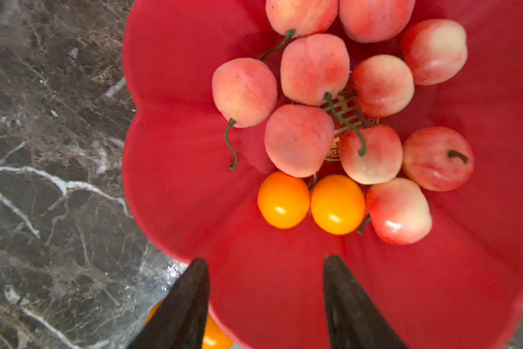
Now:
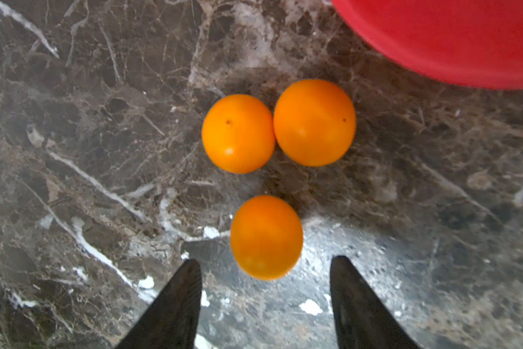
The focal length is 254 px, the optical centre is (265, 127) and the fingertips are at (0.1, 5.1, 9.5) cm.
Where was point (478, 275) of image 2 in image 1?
out of view
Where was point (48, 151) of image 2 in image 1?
[22, 308]
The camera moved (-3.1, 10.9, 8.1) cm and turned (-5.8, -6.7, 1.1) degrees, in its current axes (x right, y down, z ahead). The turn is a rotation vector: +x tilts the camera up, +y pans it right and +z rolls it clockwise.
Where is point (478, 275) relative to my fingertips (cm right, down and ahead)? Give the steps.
In image 1: out of view, so can't triangulate
Estimated depth ≈ 10.9 cm
Right of the camera ≈ 9.2 cm
Down from the camera ≈ 5.9 cm
Offset = (right, down, depth) - fingertips = (9.2, 5.9, 10.9) - (0.1, 5.1, 9.5) = (9.1, 0.8, 1.4) cm
Is that point where the fingertips would close? no
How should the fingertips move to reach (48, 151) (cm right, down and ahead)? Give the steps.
In image 1: (22, 308)
Lens distortion: small, but non-square pixels can throw off triangulation
Estimated depth ≈ 17.1 cm
Right of the camera = (x - centre x) · depth / focal length = (48 - 265) · 17.1 / 254 = -14.6 cm
Down from the camera = (y - centre y) · depth / focal length = (151 - 127) · 17.1 / 254 = 1.6 cm
Offset = (right, down, depth) - fingertips = (-14.6, 1.6, 17.1) - (0.1, 5.1, 9.5) = (-14.7, -3.5, 7.6) cm
Is that point where the fingertips would close? no
